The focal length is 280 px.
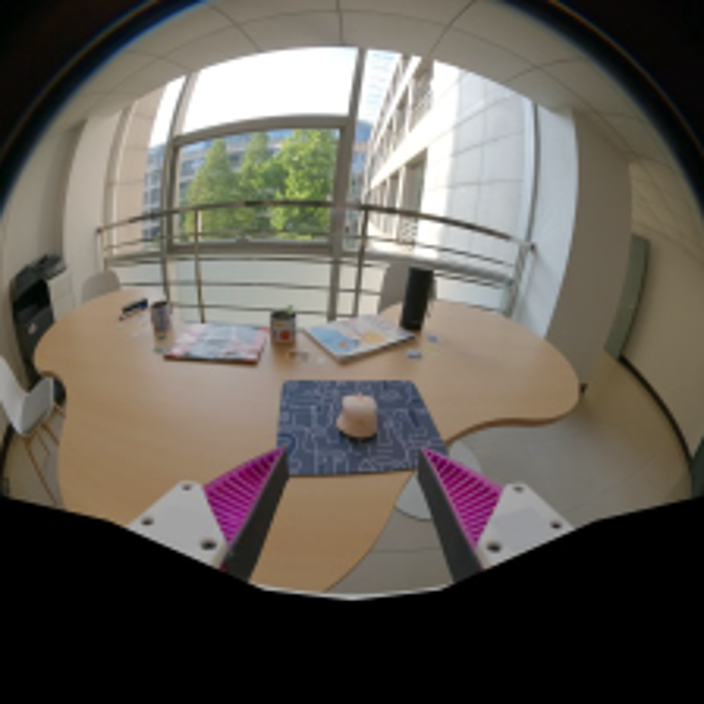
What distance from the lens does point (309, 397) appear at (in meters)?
0.558

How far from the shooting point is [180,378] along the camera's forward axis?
556 millimetres

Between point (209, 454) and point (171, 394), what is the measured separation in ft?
0.675

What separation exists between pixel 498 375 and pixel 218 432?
714 millimetres

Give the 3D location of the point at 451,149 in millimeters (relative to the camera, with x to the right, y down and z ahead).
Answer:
(1074, -2199, 2234)

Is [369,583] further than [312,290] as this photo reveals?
No

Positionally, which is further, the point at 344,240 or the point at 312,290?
the point at 312,290

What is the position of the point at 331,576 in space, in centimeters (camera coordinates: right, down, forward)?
(-2.6, 28.0, 25.2)

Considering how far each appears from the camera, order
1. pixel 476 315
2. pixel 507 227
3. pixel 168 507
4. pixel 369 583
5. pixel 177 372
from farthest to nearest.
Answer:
pixel 507 227 > pixel 476 315 > pixel 369 583 > pixel 177 372 > pixel 168 507

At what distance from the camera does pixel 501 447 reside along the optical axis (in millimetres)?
1403

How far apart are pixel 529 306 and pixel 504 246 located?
1.760 ft

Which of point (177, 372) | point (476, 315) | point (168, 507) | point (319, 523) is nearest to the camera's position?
point (168, 507)

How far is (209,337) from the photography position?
2.368ft

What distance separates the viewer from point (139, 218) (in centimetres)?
167.6

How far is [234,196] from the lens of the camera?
1.736 meters

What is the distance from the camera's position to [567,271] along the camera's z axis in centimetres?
141.6

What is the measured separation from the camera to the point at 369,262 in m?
2.000

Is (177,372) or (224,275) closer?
(177,372)

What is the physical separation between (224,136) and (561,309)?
2.905 metres

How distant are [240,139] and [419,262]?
177.3 cm

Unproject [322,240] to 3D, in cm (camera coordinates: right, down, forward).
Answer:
(-22.7, -83.2, 194.6)

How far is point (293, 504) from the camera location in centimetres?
34.6

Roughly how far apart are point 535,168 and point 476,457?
2.288m
